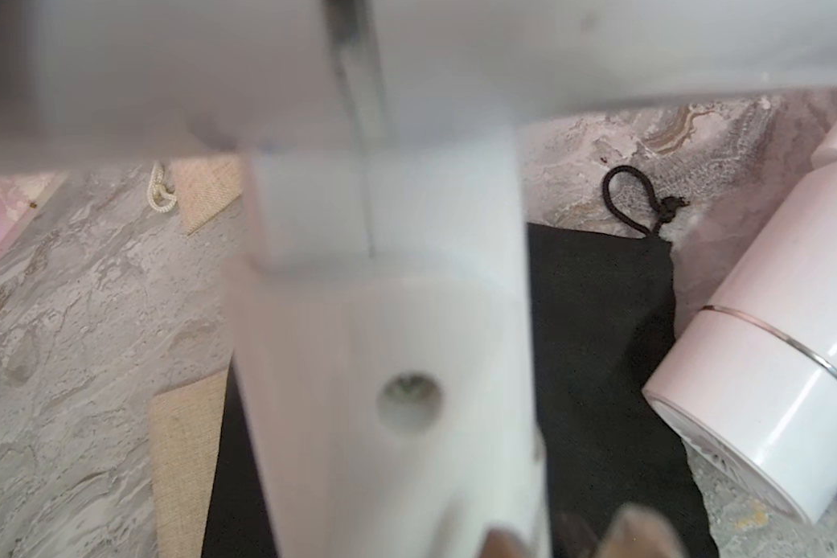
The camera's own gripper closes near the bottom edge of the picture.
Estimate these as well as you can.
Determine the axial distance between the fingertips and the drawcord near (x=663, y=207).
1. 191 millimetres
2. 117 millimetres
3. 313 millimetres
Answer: 1.
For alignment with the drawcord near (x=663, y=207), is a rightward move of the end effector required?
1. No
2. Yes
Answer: 2.
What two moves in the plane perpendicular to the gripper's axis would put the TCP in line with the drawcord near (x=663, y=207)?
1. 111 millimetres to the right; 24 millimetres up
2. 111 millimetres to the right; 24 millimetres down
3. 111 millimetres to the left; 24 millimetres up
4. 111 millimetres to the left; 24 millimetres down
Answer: 2.
